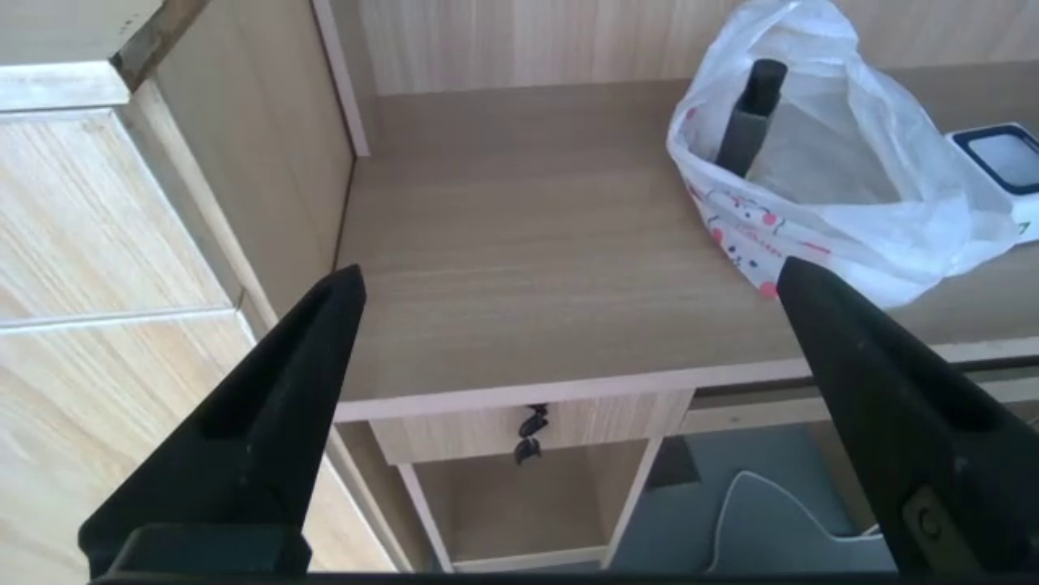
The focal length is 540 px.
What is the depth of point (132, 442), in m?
0.470
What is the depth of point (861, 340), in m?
0.099
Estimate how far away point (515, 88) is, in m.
0.713
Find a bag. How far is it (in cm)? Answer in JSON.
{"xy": [903, 233], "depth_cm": 39.1}
